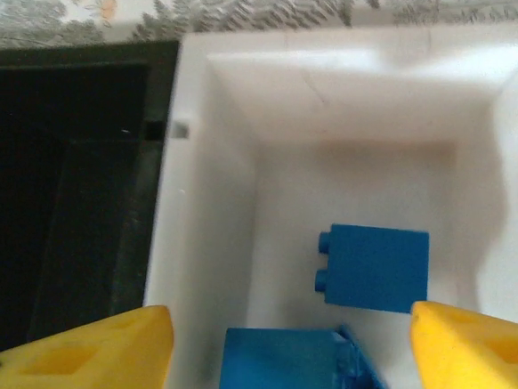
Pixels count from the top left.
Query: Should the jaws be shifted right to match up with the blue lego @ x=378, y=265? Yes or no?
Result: yes
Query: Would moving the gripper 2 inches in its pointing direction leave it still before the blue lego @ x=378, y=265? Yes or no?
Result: no
